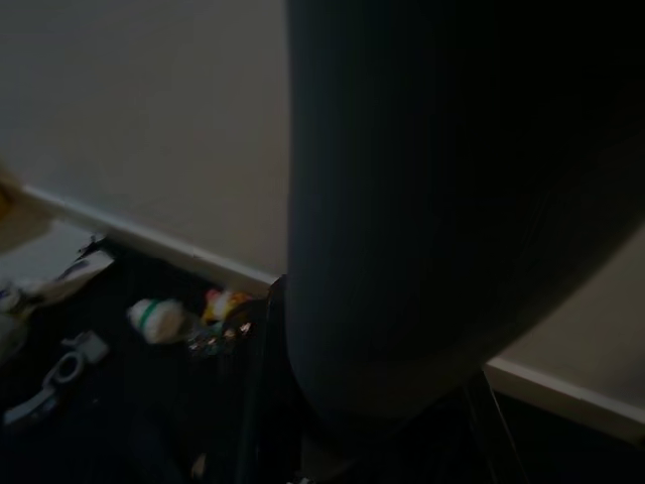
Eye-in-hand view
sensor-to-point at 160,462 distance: 0.68m.
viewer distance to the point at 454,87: 0.04m.
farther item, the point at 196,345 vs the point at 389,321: The point at 196,345.
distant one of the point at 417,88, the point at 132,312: The point at 132,312.
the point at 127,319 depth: 0.86m.
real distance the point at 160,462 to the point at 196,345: 0.21m.
